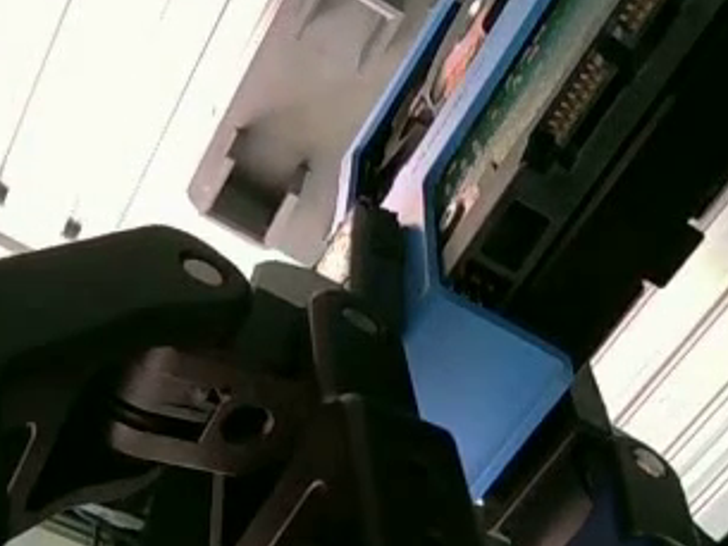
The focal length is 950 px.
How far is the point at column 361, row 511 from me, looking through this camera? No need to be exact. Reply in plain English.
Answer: The depth is 8 cm.
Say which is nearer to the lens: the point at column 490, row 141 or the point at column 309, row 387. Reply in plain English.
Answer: The point at column 309, row 387 sits closer.
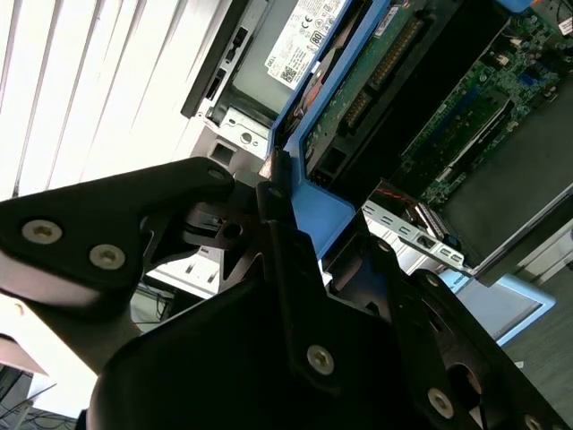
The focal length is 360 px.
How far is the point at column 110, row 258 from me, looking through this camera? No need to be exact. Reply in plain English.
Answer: The depth is 7 cm.
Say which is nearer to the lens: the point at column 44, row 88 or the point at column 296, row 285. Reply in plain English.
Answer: The point at column 296, row 285 sits closer.
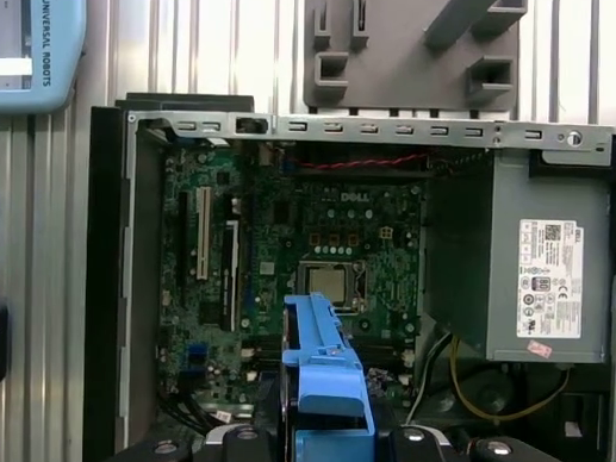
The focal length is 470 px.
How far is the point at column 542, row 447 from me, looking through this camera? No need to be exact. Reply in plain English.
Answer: The depth is 43 cm.
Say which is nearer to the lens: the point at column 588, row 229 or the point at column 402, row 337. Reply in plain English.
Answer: The point at column 588, row 229 sits closer.
